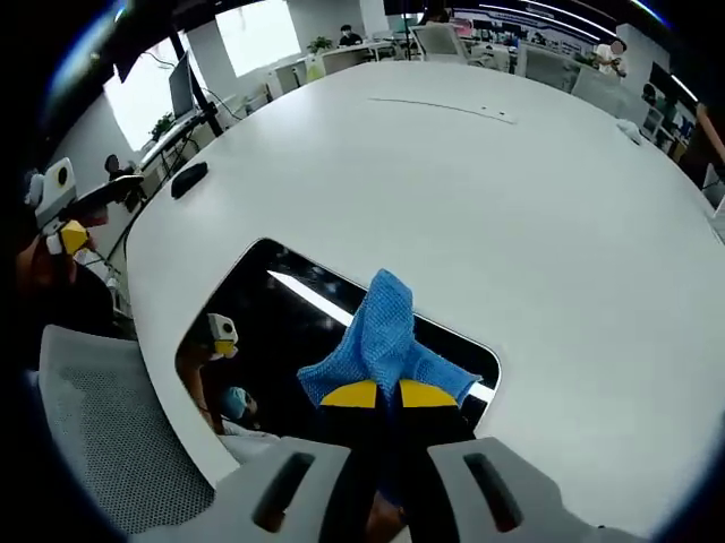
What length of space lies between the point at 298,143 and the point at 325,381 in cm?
36.4

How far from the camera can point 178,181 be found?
34.9 cm

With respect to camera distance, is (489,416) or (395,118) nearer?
(489,416)

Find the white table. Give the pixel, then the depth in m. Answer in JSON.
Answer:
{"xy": [476, 192], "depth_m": 0.209}

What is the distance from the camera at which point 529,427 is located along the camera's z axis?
100 mm

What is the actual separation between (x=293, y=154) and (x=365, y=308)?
0.304 metres

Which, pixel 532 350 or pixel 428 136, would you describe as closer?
pixel 532 350

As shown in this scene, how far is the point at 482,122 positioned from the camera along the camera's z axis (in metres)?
0.298

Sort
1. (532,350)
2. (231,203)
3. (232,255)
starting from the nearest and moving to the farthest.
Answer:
(532,350)
(232,255)
(231,203)

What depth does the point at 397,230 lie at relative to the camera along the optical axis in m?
0.197

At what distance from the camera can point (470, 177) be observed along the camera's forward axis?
0.732 feet

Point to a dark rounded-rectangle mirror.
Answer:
(283, 328)

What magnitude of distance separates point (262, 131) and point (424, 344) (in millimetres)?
546

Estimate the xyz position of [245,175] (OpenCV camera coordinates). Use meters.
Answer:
(-0.201, -0.154, 0.312)

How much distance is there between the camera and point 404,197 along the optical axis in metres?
0.217

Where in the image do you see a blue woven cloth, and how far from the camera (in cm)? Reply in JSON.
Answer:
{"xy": [383, 339], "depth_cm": 10.3}

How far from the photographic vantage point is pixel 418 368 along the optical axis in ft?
0.350

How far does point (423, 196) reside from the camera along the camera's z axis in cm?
21.5

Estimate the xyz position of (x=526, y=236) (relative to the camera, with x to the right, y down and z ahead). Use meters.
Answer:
(0.131, -0.032, 0.173)

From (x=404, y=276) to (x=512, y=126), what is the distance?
344mm
